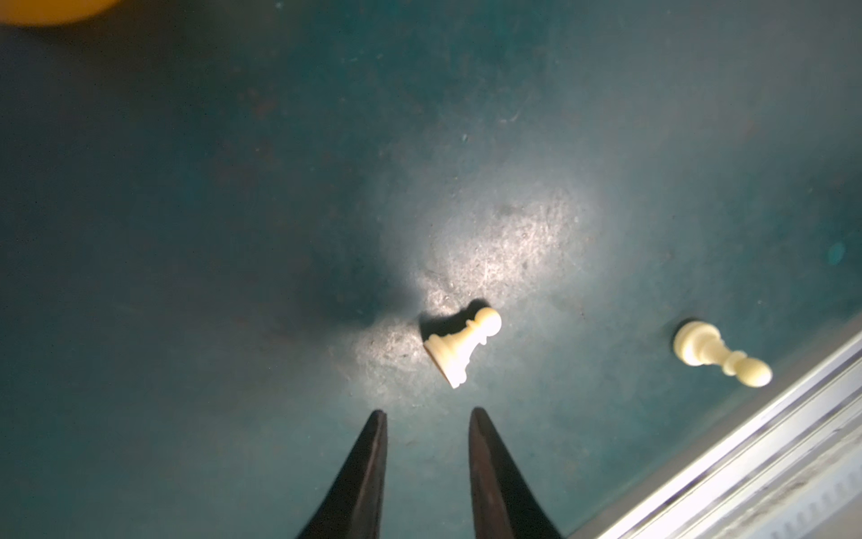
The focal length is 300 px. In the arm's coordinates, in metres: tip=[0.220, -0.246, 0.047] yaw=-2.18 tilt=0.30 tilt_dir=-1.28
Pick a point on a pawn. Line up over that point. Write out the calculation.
Pawn: pixel (464, 346)
Where the gripper would land: (411, 366)
Error right in the picture ≈ 0.020 m
Error up in the picture ≈ 0.012 m
Picture right, in the arm's axes = (cos(yaw), sin(yaw)) = (cos(-2.18), sin(-2.18)) = (-0.572, -0.820)
Picture up, in the arm's axes = (-sin(yaw), cos(yaw)) = (0.820, -0.572)
Move = error right * picture right + error up * picture up = 0.020 * (-0.572, -0.820) + 0.012 * (0.820, -0.572) = (-0.002, -0.023) m
Goal = tip + move = (0.220, -0.246) + (-0.002, -0.023) = (0.218, -0.269) m
Length of the move = sqrt((-0.002)^2 + (-0.023)^2) = 0.023 m
Lined up already (within 0.02 m)? 0.023 >= 0.02, so no
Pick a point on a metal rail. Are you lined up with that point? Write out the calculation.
Metal rail: pixel (745, 444)
Where the gripper would land: (411, 366)
Error right in the picture ≈ 0.202 m
Error up in the picture ≈ -0.071 m
Picture right, in the arm's axes = (cos(yaw), sin(yaw)) = (cos(-2.18), sin(-2.18)) = (-0.572, -0.820)
Picture up, in the arm's axes = (-sin(yaw), cos(yaw)) = (0.820, -0.572)
Move = error right * picture right + error up * picture up = 0.202 * (-0.572, -0.820) + (-0.071) * (0.820, -0.572) = (-0.174, -0.125) m
Goal = tip + move = (0.220, -0.246) + (-0.174, -0.125) = (0.046, -0.371) m
Length of the move = sqrt((-0.174)^2 + (-0.125)^2) = 0.214 m
Lined up (within 0.02 m)? 0.214 >= 0.02, so no
